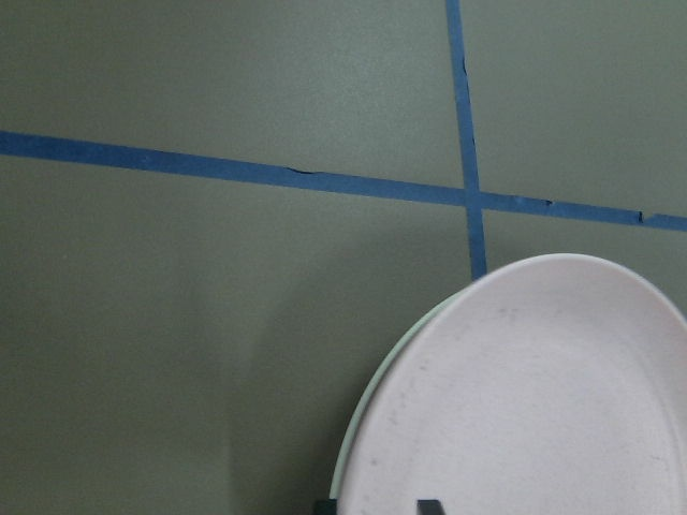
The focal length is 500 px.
Question: The spot at (57, 133) is how far from the camera?
Answer: 20.7 cm or so.

Question: The spot at (463, 418) is how far from the camera?
Answer: 22.1 cm or so.

Question: The spot at (34, 64) is how far from the camera?
Answer: 21.0 cm or so.

Question: The spot at (203, 486) is how far from the camera?
Answer: 19.5 cm or so.

Question: The spot at (647, 418) is how far from the camera?
Answer: 25.9 cm or so.

Question: The spot at (28, 132) is how far from the camera?
Answer: 20.3 cm or so.

